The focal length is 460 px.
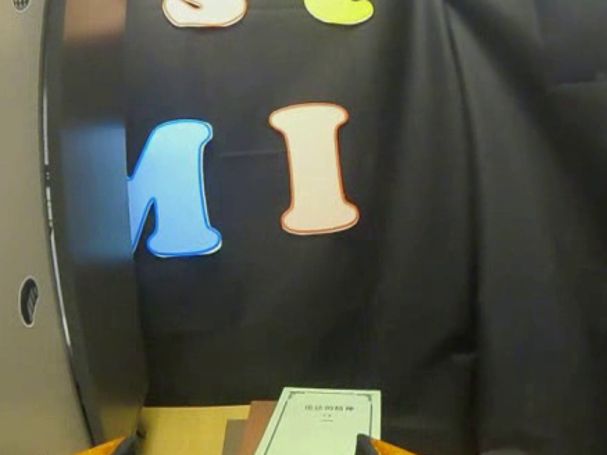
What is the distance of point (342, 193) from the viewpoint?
797mm

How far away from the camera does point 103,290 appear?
465mm

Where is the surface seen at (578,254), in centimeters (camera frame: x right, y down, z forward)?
(46.6, 4.0, 64.4)

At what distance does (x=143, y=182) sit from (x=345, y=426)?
1.852ft

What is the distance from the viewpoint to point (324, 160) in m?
0.795

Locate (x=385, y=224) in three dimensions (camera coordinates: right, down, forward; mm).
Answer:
(150, -8, 801)

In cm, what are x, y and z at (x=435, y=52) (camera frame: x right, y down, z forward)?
(27.4, -40.3, 80.8)

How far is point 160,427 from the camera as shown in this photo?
63.7 centimetres

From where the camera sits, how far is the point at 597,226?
617 millimetres

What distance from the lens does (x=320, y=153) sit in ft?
2.607

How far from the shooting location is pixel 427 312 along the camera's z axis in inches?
30.93

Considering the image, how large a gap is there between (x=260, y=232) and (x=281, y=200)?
0.074m

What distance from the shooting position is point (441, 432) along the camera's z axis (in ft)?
2.499

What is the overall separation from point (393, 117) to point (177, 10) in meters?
0.497

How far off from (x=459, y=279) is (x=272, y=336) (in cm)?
36.3

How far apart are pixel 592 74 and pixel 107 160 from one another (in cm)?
78.8

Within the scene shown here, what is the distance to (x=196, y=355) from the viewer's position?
75.6 cm

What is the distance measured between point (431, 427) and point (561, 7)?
0.953m
